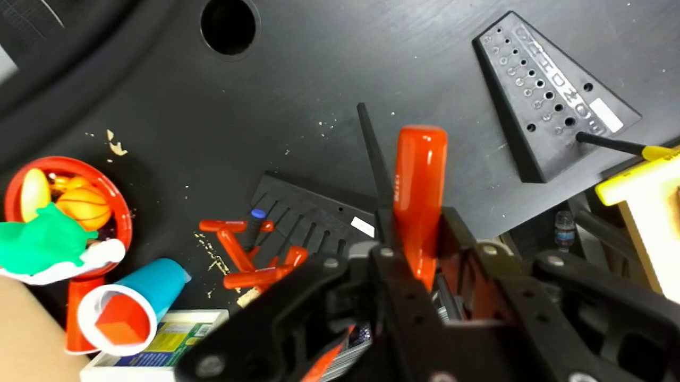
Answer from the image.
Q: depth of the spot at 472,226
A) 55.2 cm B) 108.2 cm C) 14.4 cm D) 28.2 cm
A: A
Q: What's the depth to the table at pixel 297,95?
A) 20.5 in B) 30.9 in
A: A
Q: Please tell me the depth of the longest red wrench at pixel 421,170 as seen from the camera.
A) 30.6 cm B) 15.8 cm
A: B
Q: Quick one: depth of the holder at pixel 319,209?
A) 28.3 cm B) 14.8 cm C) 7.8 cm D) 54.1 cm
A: D
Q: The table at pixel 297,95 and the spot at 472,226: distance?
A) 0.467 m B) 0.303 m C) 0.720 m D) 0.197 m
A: B
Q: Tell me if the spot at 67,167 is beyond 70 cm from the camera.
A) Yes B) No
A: B
